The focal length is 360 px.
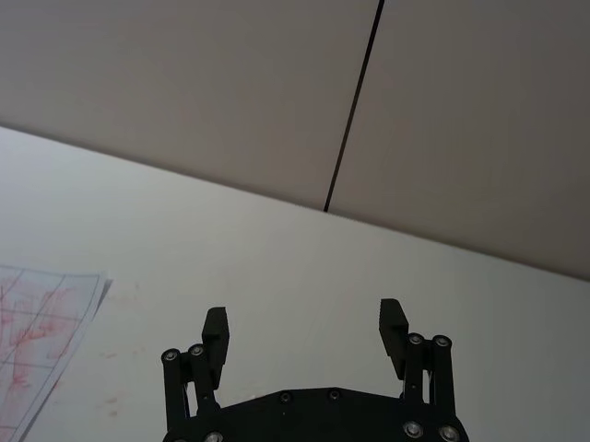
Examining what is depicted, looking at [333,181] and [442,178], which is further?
[333,181]

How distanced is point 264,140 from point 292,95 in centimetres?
6.2

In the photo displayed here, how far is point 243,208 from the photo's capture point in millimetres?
411

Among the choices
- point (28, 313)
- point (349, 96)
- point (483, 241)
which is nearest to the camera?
point (28, 313)

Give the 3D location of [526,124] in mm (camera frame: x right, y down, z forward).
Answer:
(206, -85, 318)

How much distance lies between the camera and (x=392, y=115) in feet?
1.129

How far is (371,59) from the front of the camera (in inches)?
12.53

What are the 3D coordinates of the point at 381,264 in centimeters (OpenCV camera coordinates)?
(9.2, 4.6, 38.1)

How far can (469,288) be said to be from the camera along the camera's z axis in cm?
37.5

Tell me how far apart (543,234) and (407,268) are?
150 millimetres

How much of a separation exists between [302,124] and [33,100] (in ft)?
1.103

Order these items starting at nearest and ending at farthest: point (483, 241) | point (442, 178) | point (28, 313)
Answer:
point (28, 313) → point (442, 178) → point (483, 241)

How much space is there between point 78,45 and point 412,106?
0.350m

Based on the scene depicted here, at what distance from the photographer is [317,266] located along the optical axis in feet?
1.207

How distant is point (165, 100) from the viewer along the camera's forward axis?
1.301 feet

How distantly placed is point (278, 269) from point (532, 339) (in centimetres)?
25.1

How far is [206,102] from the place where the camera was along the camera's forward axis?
385mm

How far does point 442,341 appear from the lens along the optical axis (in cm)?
14.9

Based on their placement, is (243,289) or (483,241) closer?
(243,289)

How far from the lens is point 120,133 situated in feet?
1.441

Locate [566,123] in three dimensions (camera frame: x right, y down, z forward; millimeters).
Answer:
(235, -84, 309)

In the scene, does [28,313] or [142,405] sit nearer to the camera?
[142,405]

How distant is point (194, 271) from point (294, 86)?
20.2 centimetres
